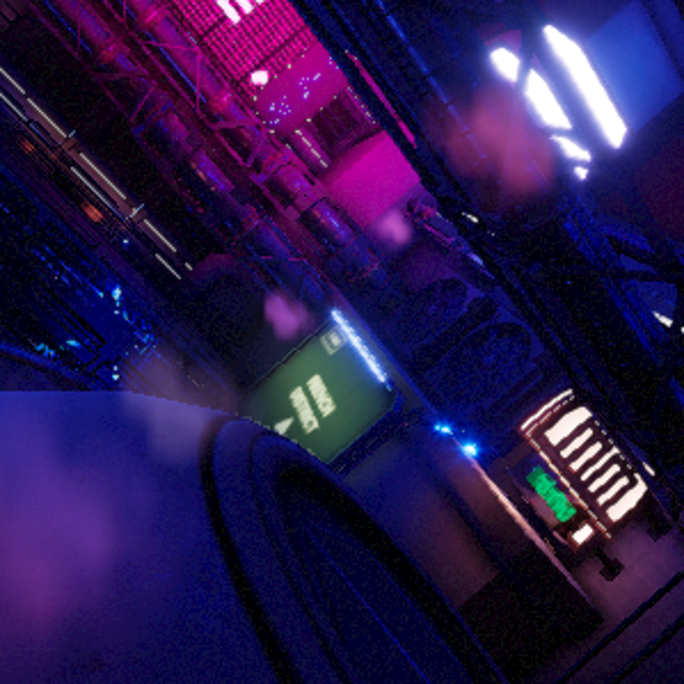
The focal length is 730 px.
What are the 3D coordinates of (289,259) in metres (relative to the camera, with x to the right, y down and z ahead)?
(-2.16, -3.53, 29.98)

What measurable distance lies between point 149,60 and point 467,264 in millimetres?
19614

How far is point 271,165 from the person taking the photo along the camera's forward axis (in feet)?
109

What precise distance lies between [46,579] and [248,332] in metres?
32.4

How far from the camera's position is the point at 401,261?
122 feet

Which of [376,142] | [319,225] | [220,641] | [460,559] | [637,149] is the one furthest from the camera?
[637,149]

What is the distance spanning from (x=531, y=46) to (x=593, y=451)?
10.3 metres

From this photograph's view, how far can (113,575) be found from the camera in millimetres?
3210

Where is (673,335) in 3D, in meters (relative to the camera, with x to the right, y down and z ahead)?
(5.36, -0.17, 11.83)

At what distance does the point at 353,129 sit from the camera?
134 ft

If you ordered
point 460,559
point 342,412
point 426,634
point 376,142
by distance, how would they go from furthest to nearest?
point 376,142, point 342,412, point 460,559, point 426,634

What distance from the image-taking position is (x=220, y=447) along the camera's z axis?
440 cm

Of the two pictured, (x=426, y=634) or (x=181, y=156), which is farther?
(x=181, y=156)

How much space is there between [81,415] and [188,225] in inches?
1489

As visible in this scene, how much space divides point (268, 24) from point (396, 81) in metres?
29.8

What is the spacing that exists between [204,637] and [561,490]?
60.8 feet

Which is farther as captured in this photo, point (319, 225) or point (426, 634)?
point (319, 225)

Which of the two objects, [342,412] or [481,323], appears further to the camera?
[481,323]

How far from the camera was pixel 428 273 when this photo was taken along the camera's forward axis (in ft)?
114

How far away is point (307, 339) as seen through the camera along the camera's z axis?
2902 cm

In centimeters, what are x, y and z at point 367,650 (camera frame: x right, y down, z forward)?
(14, 170, 431)

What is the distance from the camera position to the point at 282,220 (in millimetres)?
38596

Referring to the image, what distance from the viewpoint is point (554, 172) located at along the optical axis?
11.1 m
